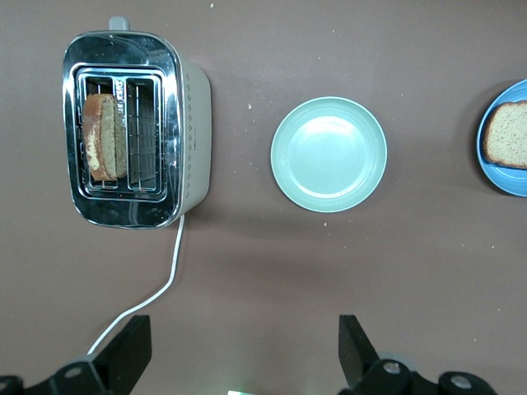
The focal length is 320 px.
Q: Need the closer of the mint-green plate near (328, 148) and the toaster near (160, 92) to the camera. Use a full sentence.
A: Of the two, the mint-green plate near (328, 148) and the toaster near (160, 92), the one nearest the camera is the toaster.
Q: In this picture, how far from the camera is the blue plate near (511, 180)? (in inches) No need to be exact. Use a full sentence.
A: Looking through the camera, the blue plate near (511, 180) is about 22 in away.
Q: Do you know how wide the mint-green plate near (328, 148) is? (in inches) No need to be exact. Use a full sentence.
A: From the image, the width of the mint-green plate near (328, 148) is estimated at 8 in.
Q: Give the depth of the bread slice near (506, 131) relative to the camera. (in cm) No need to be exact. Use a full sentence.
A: The camera sees the bread slice near (506, 131) at a depth of 53 cm.
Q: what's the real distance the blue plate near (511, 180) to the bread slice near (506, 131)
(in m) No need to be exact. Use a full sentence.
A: The blue plate near (511, 180) and the bread slice near (506, 131) sit about 0.09 m from each other.
